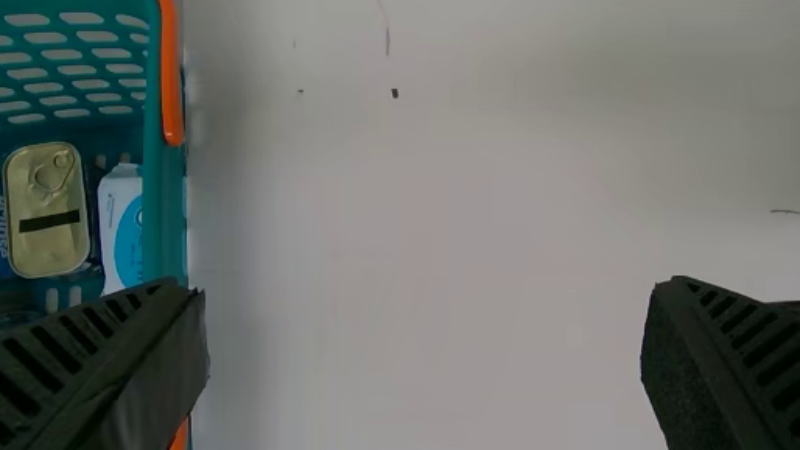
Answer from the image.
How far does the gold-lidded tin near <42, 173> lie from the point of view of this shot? Its depth is about 0.446 m.
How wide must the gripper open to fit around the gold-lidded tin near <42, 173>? Best guess: 0.057 m.
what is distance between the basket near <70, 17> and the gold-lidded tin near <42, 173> That's roughly 0.131 m.
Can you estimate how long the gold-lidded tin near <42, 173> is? 0.100 m or so.
